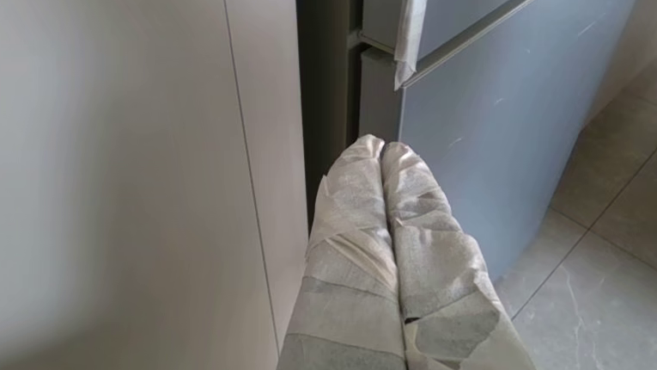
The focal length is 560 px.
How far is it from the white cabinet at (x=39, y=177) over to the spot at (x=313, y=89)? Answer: about 24.7 cm
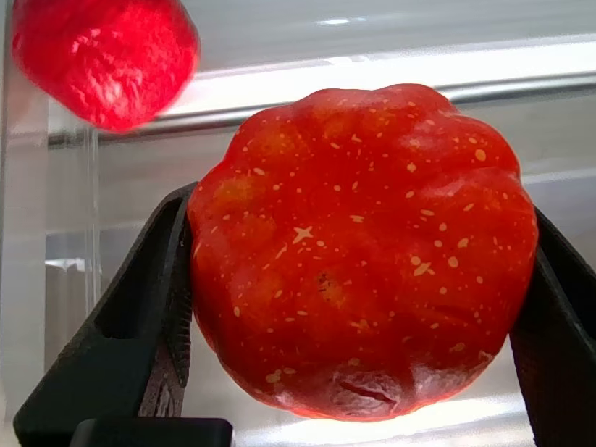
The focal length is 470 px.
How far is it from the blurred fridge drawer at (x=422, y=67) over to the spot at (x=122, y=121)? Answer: about 17.7 cm
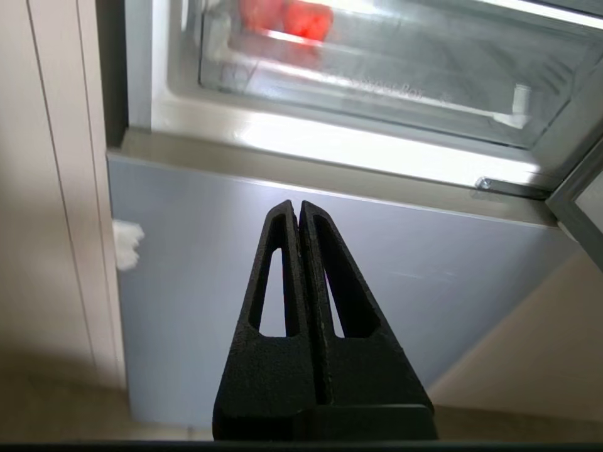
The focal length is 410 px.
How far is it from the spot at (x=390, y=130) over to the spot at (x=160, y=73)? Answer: about 28.7 cm
